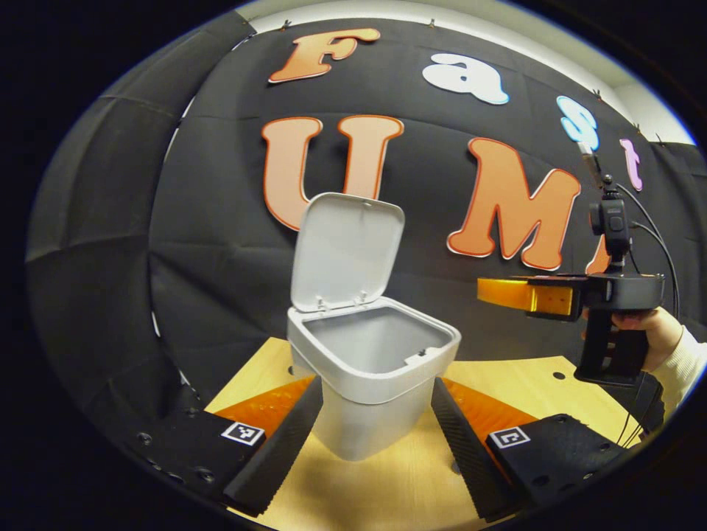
Query: What is the direct line distance between point (295, 231) and the wooden desktop near (539, 380)?
Result: 965 mm
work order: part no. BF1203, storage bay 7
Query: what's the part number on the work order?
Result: the part number is BF1203.
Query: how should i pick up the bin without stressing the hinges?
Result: grip the body, not the lid
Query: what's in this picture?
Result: a grey bin with its lid open sits on a wooden table between two gripper fingers, with big letters on a black backdrop behind it.
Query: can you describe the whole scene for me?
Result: a fisheye view shows an open grey bin on a light wood table, with black and orange gripper jaws reaching in from the bottom. on the right, a hand holds another gripper device with a camera-like part on top. behind it all is a dark curtain with large orange, white, blue and pink letters on it.
Query: How much farther than point (253, 427) is the wooden desktop near (539, 380) from the camera?
Result: 457 mm
